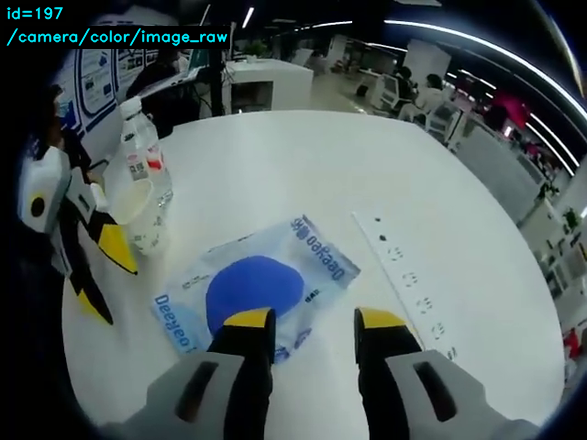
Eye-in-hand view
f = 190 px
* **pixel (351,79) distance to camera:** 391.7 cm
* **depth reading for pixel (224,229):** 23.9 cm
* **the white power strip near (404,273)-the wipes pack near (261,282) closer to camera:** the wipes pack
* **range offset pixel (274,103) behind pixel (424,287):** 139.1 cm
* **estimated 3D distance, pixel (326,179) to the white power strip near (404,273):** 20.1 cm
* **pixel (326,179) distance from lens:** 33.5 cm
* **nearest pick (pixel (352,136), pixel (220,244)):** pixel (220,244)
